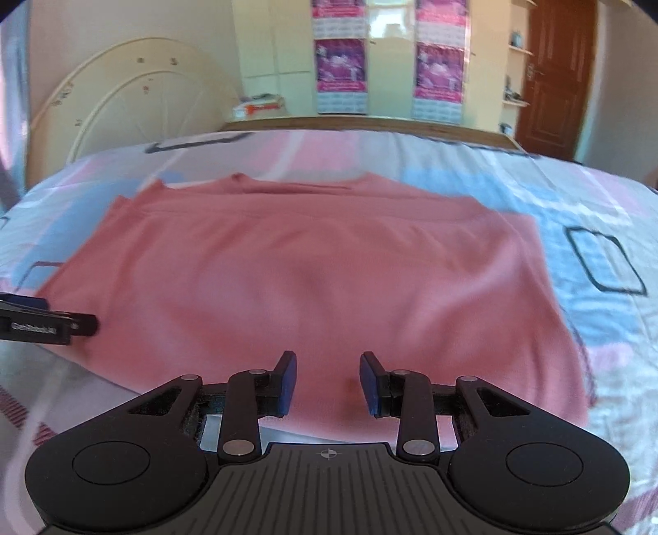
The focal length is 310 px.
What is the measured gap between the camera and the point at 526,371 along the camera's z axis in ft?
0.56

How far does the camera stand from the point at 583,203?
12.72 inches

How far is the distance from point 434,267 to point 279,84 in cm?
244.0

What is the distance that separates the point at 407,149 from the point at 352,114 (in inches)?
81.62

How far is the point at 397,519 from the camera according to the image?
1.50 inches

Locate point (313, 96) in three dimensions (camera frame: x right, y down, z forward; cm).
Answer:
(-12.8, -148.5, 208.9)

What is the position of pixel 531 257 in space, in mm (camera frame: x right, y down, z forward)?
(194, -26, 247)

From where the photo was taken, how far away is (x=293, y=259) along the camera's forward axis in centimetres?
25.2

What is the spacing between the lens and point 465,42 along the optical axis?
5.110 ft

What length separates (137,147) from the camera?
569 millimetres

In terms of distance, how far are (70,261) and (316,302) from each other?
31.2 cm

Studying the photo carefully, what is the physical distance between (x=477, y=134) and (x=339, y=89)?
112.3 centimetres

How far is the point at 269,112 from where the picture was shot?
80.45 inches

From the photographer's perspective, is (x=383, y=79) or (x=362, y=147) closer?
(x=362, y=147)

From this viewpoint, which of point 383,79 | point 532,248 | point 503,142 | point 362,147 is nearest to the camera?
point 532,248

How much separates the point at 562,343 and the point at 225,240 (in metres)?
0.31

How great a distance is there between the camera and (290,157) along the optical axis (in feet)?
1.40

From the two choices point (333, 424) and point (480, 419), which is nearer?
point (480, 419)

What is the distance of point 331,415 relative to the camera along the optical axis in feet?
0.54

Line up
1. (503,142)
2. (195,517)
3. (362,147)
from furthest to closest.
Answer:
(503,142) → (362,147) → (195,517)

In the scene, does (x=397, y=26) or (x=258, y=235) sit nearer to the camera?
(x=258, y=235)

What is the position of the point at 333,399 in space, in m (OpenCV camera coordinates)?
(0.002, 0.067, 0.171)
